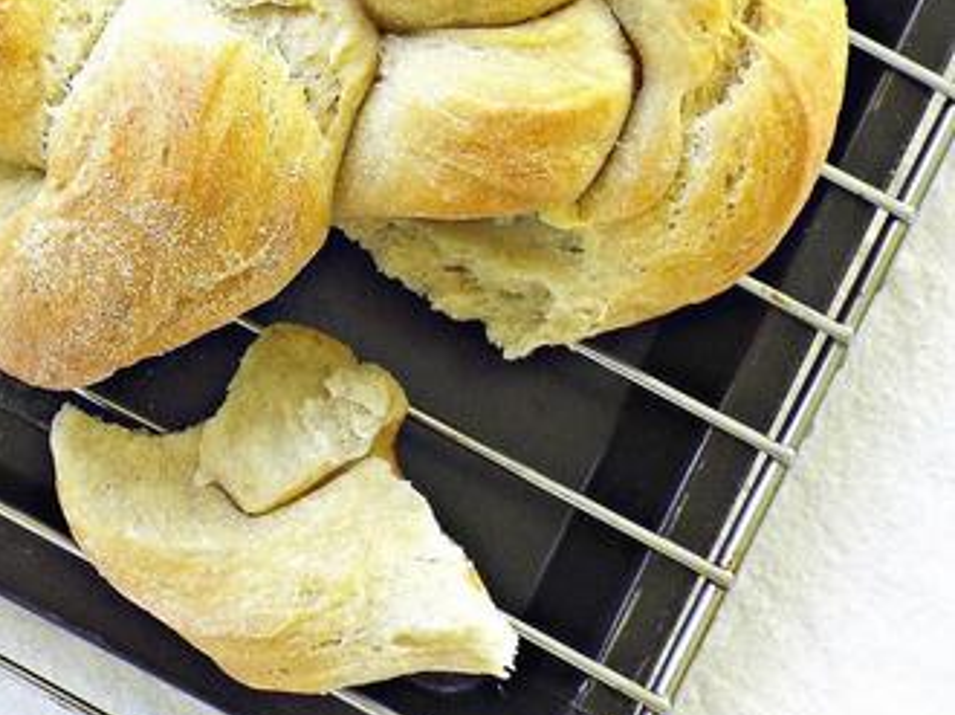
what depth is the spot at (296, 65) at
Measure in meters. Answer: 0.68
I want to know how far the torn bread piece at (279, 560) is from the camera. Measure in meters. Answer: 0.72
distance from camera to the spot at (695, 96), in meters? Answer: 0.69
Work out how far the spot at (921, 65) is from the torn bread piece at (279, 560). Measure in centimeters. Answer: 20
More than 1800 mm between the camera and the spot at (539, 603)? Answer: no
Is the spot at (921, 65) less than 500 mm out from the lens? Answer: no
